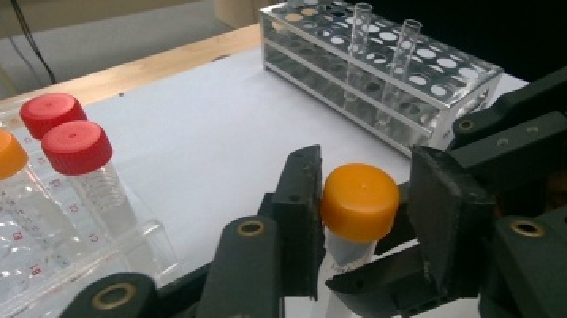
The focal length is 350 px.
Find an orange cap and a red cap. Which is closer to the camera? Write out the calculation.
Orange cap: pixel (360, 196), depth ≈ 9.1 cm
Red cap: pixel (75, 143), depth ≈ 12.7 cm
Depths: 9.1 < 12.7
Answer: orange cap
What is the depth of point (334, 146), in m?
0.335
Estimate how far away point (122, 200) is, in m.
0.157
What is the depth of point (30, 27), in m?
1.148
